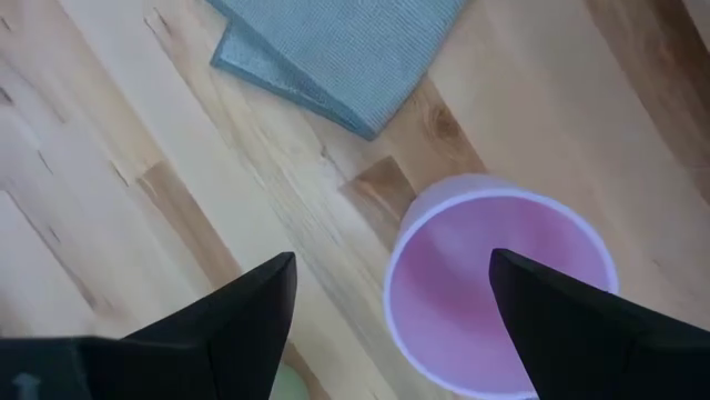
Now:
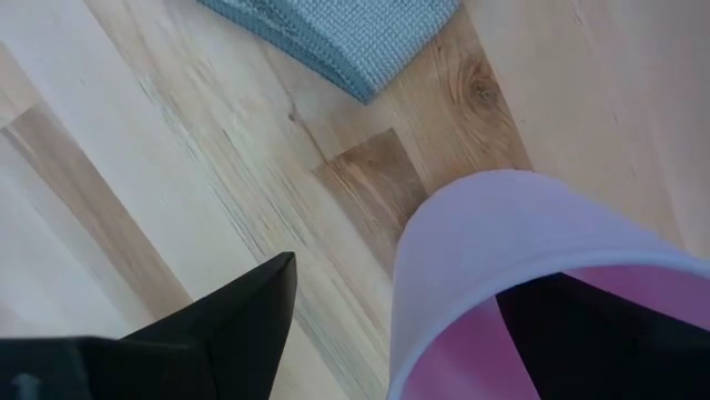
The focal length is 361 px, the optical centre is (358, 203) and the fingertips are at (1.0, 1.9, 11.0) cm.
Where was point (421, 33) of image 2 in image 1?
[399, 94]
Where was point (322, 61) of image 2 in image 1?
[340, 117]
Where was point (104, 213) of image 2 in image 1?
[197, 230]
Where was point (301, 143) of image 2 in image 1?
[329, 171]
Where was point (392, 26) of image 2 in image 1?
[381, 91]
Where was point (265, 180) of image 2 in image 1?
[306, 198]
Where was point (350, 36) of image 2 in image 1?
[355, 99]
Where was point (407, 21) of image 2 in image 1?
[390, 88]
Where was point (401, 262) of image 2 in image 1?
[398, 243]
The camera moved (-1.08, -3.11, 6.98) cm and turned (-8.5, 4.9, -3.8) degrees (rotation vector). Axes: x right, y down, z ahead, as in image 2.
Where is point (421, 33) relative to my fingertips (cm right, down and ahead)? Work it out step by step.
Same point in image 1: (399, 94)
Lens distortion: small
Without the rotation = (399, 94) rotated by (8.5, -4.9, 3.8) degrees = (379, 36)
Parallax in x = 379 - 421 = -42 px
Pixels from centre = 379 - 358 = 21 px
Depth = (focal length * move right - pixels from centre * move ahead) / parallax = (361 * (-1.08) - 21 * 6.98) / (-42) = (-389.88 - 146.58) / (-42) = -536.46 / (-42) = 12.8 cm
Right of the camera = (x - centre x) * depth / focal length = (421 - 358) * 12.8 / 361 = 2.2 cm
Down from the camera = (y - centre y) * depth / focal length = (33 - 203) * 12.8 / 361 = -6.0 cm
Offset = (right, down, depth) - fingertips = (2.2, -6.0, 12.8) - (1.0, 1.9, 11.0) = (1.2, -7.9, 1.8) cm
Would the fingertips close on that exact spot? no
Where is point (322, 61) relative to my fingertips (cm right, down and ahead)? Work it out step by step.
Same point in image 1: (340, 117)
Lens distortion: small
Without the rotation = (340, 117) rotated by (8.5, -4.9, 3.8) degrees = (315, 55)
Parallax in x = 315 - 322 = -7 px, too small to triangulate
Estimated depth ≈ 13.9 cm
Right of the camera = (x - centre x) * depth / focal length = (322 - 358) * 13.9 / 361 = -1.4 cm
Down from the camera = (y - centre y) * depth / focal length = (61 - 203) * 13.9 / 361 = -5.5 cm
Offset = (right, down, depth) - fingertips = (-1.4, -5.5, 13.9) - (1.0, 1.9, 11.0) = (-2.4, -7.4, 2.9) cm
Would the fingertips close on that exact spot? no
